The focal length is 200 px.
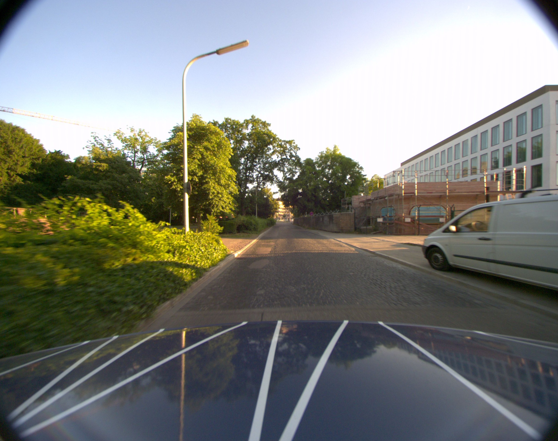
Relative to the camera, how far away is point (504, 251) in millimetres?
3841

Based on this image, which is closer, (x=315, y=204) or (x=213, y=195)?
(x=213, y=195)

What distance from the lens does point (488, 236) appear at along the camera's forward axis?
4.09 m

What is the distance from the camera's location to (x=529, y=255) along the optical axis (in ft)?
11.3

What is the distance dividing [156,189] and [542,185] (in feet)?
197

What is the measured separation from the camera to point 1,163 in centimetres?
2546

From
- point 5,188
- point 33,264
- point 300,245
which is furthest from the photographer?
point 5,188

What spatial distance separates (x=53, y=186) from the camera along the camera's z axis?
92.7ft

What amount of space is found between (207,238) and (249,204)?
28320 mm

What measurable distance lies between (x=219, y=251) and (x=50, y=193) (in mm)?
36247

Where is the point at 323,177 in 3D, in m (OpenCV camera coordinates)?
(10.24, -10.62, 46.43)

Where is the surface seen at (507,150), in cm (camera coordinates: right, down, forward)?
(3497, -1102, 3010)

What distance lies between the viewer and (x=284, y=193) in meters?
47.8

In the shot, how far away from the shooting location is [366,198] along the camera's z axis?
2302cm

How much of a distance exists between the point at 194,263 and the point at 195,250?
0.90 metres

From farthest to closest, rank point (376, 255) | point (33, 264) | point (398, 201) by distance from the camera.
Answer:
point (398, 201)
point (376, 255)
point (33, 264)

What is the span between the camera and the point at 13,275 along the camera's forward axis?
2.52 meters

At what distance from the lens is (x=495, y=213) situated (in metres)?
4.11

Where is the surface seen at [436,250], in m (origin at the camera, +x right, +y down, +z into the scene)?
(4.38, 0.78, 5.51)

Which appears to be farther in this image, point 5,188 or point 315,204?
point 315,204

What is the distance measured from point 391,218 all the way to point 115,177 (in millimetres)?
33723

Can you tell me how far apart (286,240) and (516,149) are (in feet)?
125
